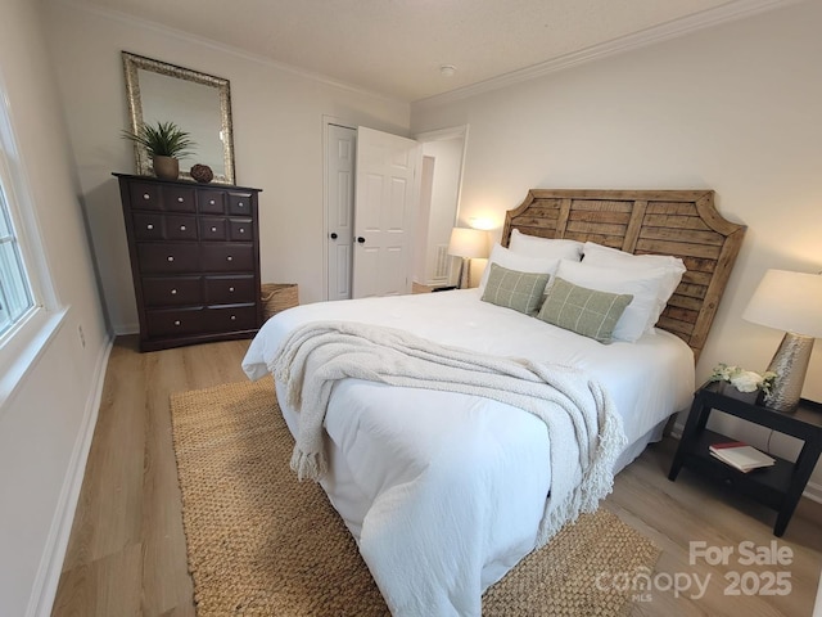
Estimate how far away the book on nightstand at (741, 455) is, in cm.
164.0
